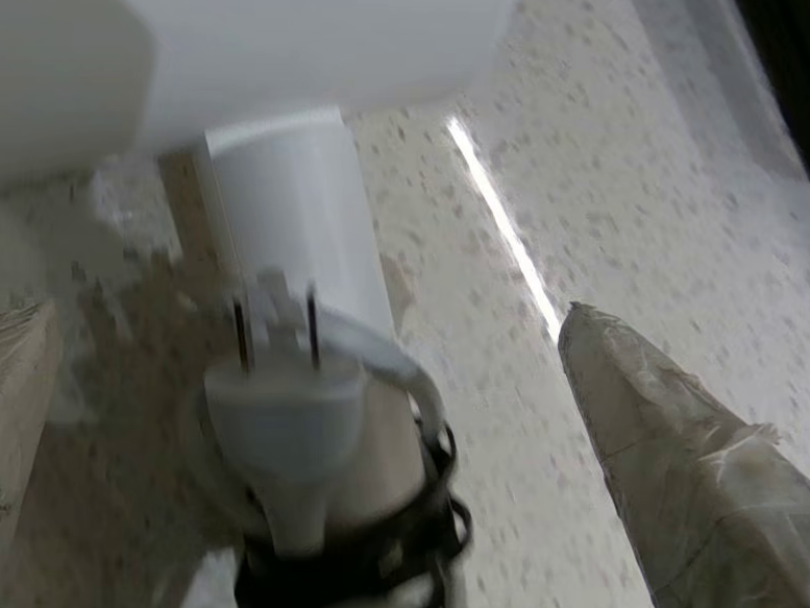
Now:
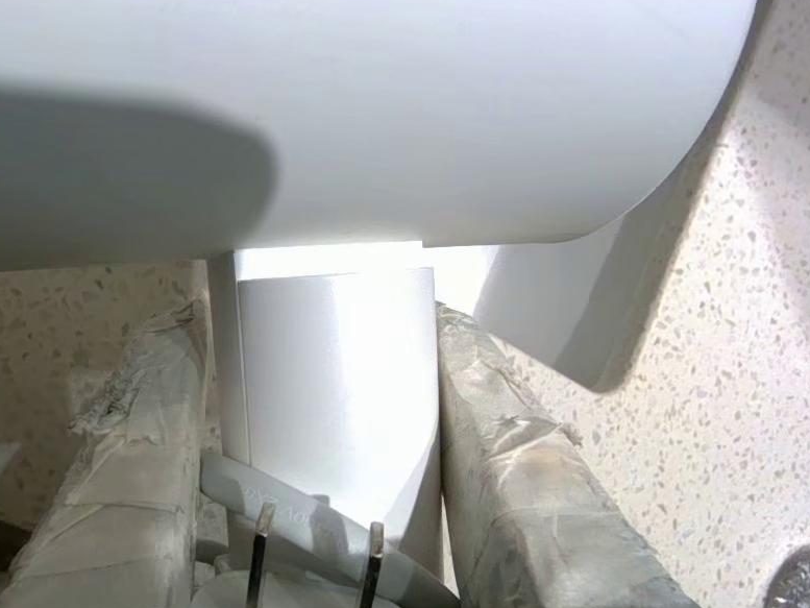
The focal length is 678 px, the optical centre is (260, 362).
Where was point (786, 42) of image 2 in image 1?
out of view
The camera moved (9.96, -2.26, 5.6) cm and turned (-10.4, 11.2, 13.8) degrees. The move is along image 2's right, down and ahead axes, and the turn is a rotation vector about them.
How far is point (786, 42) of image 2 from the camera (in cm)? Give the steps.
In image 1: out of view, so can't triangulate
Depth by eye ≈ 33.2 cm
